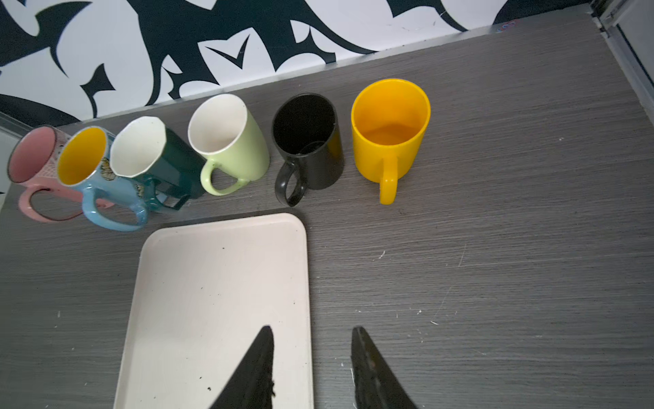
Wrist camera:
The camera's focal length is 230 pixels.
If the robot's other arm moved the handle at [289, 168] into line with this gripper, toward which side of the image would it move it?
right

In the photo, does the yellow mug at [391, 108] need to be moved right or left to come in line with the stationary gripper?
left

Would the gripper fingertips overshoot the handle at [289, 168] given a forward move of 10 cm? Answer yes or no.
no

